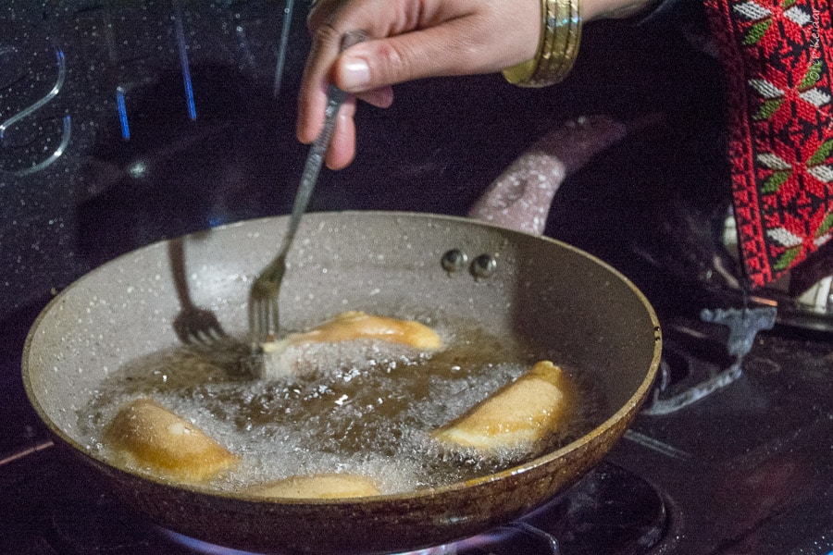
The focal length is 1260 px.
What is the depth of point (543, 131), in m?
0.711
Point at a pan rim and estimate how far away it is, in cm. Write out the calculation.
Pixel: (387, 497)
Edge pixels: (26, 386), (655, 367)
Apparent span = √((655 - 26)² + (386 - 367)²) = 629 px
Physical span ≈ 23.8 cm
Depth = focal length × physical span / apparent span = 1260 × 23.8 / 629 = 47.7 cm
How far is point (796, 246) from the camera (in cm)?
66.6
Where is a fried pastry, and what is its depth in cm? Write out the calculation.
Pixel: (341, 333)
Edge pixels: (264, 353), (432, 329)
Apparent span = √((432 - 264)² + (353 - 329)²) = 170 px
Physical span ≈ 8.2 cm
Depth = focal length × physical span / apparent span = 1260 × 8.2 / 170 = 60.8 cm
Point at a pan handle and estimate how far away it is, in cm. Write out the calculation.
Pixel: (548, 170)
Edge pixels: (483, 220), (655, 115)
Apparent span = √((655 - 483)² + (220 - 115)²) = 202 px
Physical span ≈ 11.2 cm
Depth = focal length × physical span / apparent span = 1260 × 11.2 / 202 = 69.9 cm
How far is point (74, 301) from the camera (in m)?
0.582
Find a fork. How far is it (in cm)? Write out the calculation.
Pixel: (299, 206)
Edge pixels: (252, 345), (357, 31)
Apparent span = √((357 - 252)² + (345 - 31)²) = 331 px
Physical span ≈ 16.4 cm
Depth = focal length × physical span / apparent span = 1260 × 16.4 / 331 = 62.4 cm
